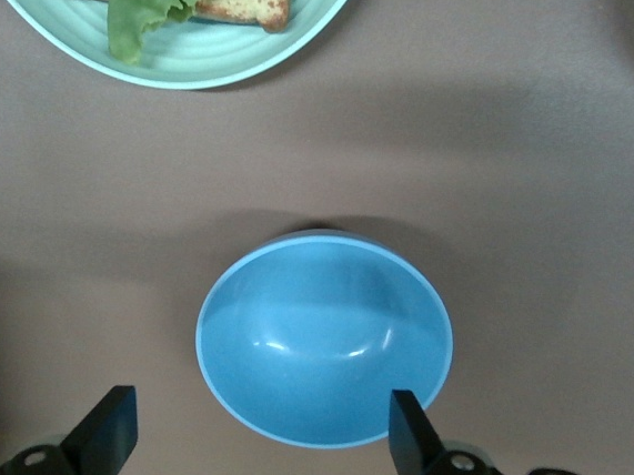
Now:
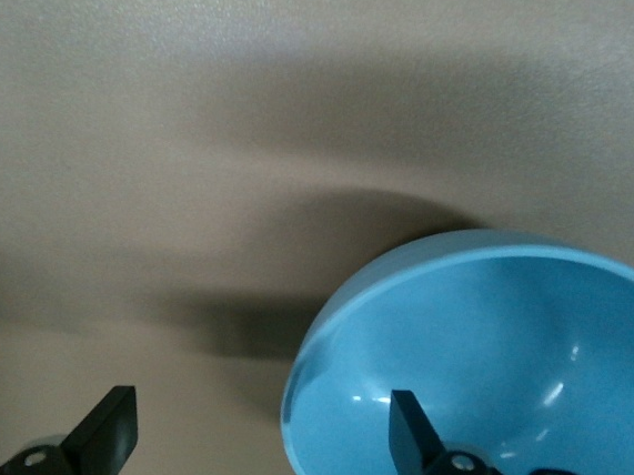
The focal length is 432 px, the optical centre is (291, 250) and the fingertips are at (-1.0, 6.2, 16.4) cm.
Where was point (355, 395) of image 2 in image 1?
[256, 341]
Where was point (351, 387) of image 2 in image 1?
[253, 334]
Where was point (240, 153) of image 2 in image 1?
[177, 193]
